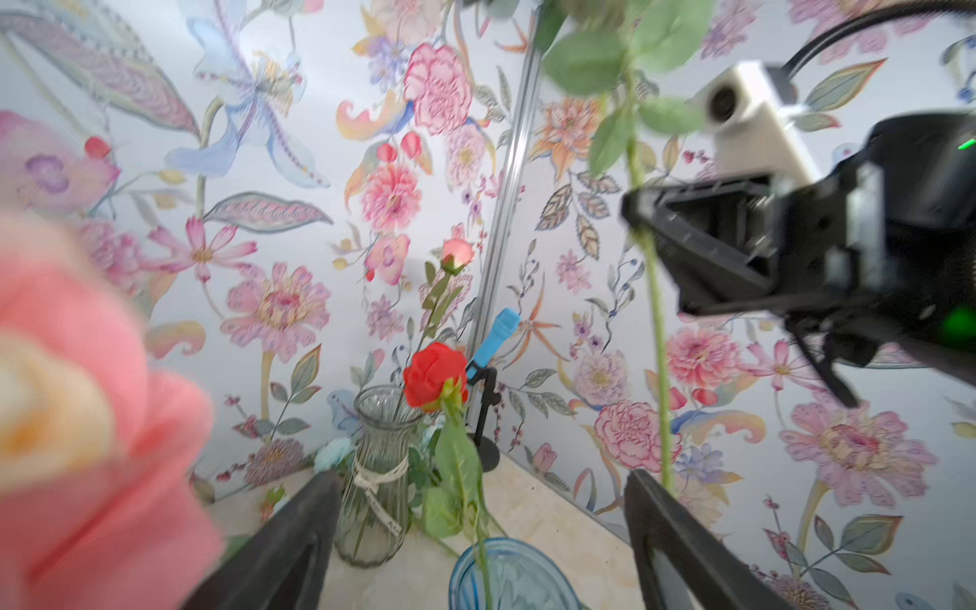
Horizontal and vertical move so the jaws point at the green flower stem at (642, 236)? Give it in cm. right by 8.7 centimetres, then up by 3.2 centimetres
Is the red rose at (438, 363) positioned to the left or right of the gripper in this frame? left
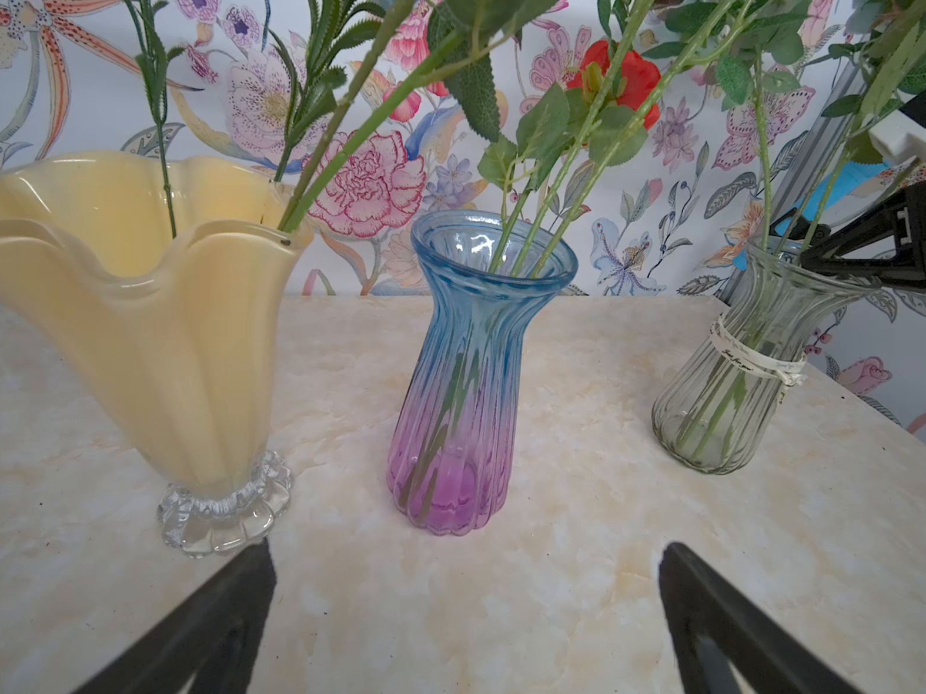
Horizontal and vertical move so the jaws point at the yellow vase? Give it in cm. left by 12.7 centimetres, then up by 2.6 centimetres
